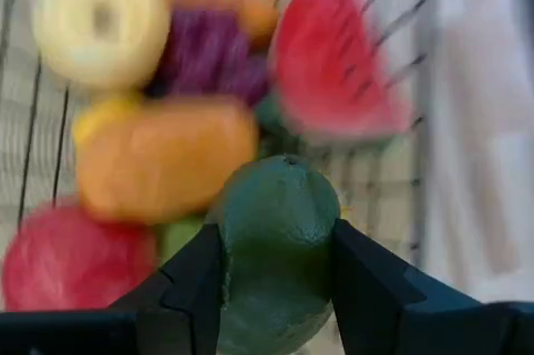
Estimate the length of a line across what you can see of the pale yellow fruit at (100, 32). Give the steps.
Actual span ≈ 7.2 cm
Endpoints: (33, 32), (167, 32)
Span in pixels = 167 - 33 = 134 px
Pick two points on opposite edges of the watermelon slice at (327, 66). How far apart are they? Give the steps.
Actual span ≈ 5.7 cm
Endpoints: (278, 87), (374, 47)
Span in pixels = sqrt((374 - 278)^2 + (87 - 47)^2) = 104 px
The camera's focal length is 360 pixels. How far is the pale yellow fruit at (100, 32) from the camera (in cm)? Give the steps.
Depth = focal length * actual span / span in pixels = 360 * 7.2 / 134 = 19.3 cm
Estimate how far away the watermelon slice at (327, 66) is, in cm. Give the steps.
Depth = focal length * actual span / span in pixels = 360 * 5.7 / 104 = 19.7 cm
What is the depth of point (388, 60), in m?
0.296
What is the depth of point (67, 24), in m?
0.185
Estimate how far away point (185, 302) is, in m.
0.062
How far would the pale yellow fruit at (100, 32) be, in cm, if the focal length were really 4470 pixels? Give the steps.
Depth = focal length * actual span / span in pixels = 4470 * 7.2 / 134 = 240.2 cm
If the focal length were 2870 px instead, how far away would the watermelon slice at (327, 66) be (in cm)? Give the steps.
Depth = focal length * actual span / span in pixels = 2870 * 5.7 / 104 = 157.3 cm
